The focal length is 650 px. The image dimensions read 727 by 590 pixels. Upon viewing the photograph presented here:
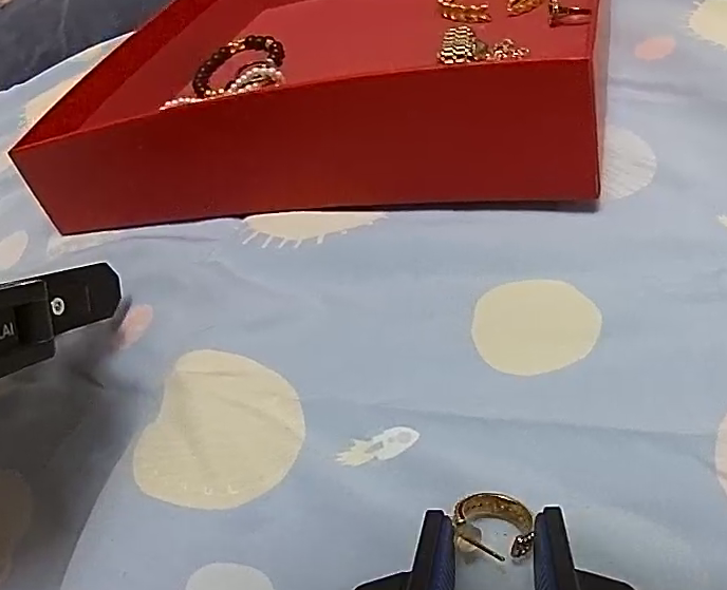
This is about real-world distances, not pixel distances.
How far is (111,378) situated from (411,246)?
106 mm

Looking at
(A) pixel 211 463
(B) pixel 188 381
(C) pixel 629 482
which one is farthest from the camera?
(B) pixel 188 381

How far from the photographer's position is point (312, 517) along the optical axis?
0.15 m

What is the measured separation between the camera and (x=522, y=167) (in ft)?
0.62

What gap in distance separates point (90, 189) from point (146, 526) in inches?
6.02

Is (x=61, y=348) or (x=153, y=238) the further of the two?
(x=153, y=238)

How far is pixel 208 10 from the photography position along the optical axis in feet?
1.23

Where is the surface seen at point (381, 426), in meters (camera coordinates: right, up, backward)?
(0.004, -0.032, -0.159)

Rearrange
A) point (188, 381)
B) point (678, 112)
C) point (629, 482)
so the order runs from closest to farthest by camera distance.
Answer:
point (629, 482) → point (188, 381) → point (678, 112)

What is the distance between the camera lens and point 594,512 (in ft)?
0.42

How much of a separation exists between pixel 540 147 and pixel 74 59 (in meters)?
0.45

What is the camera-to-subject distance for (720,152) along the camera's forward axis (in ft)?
0.65

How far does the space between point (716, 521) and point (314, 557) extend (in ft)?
0.29

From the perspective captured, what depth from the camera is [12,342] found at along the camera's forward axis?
0.430 feet

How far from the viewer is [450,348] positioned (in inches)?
6.71

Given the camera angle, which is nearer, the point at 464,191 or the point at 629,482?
the point at 629,482

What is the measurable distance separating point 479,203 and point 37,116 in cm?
36.1

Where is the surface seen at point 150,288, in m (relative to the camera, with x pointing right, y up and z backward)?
(-0.078, 0.003, -0.228)

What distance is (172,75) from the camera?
0.35m

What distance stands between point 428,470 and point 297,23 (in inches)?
12.71

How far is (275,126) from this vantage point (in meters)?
0.21

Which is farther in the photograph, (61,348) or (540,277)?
(61,348)

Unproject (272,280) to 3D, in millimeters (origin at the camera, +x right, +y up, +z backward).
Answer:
(-30, 5, -210)
